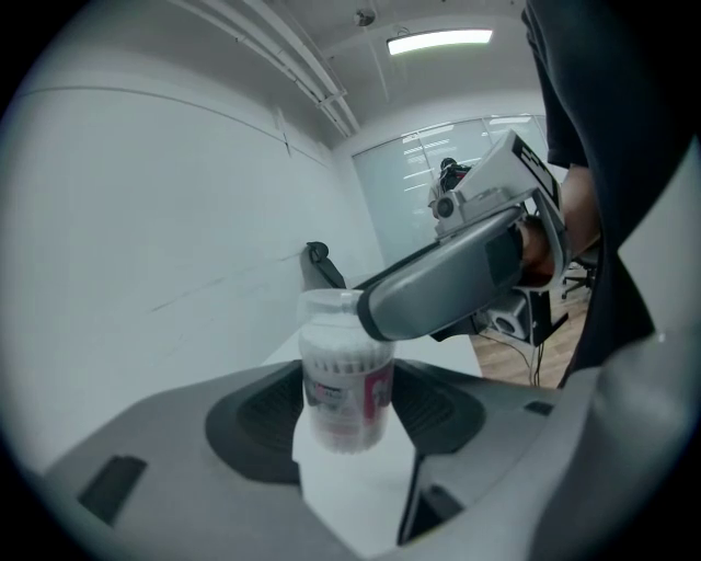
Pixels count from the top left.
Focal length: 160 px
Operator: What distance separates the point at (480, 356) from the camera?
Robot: 1.030 metres or so.
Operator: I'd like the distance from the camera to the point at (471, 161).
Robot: About 1.769 metres.
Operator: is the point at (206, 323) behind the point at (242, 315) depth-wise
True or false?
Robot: False
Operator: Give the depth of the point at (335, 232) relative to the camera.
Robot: The camera is 1.835 metres from the point at (335, 232).
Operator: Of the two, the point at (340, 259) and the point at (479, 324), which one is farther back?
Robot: The more distant is the point at (340, 259).
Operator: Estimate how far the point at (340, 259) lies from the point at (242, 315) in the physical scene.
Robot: Around 1.249 metres, point to point.
